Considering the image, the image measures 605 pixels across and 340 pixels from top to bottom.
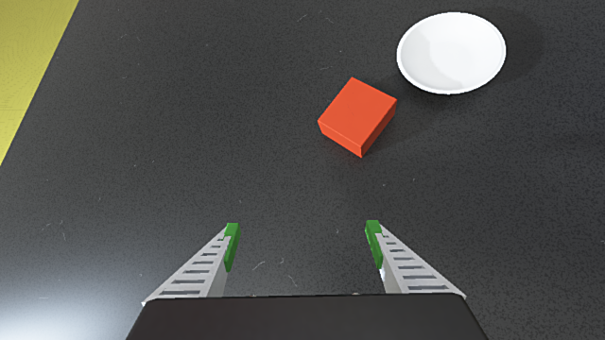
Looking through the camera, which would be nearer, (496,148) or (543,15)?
(496,148)

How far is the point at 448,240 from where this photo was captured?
196mm

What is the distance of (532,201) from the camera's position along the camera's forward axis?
19.0 centimetres

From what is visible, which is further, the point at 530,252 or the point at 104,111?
the point at 104,111

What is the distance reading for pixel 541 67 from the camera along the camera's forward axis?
216 mm

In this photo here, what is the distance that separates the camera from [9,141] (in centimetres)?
157.0

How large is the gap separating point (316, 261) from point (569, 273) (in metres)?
0.178

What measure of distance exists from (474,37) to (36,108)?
1.898ft

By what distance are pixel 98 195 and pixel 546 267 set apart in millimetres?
433

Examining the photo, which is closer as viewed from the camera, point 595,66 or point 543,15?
point 595,66

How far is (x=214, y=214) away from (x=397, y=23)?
10.89 inches

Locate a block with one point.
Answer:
[357, 116]

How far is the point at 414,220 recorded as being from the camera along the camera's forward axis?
0.206 meters

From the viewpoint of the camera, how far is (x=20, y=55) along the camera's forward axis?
1837 mm

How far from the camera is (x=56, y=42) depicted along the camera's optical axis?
1.771 meters

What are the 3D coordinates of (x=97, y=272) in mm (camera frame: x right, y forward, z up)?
(-218, 266, -109)

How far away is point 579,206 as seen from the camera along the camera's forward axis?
18.2cm

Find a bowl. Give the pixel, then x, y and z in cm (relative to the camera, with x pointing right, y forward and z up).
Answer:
[451, 53], at (14.0, 23.6, 11.0)

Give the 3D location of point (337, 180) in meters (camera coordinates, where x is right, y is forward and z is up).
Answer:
(0.033, 0.231, -0.010)
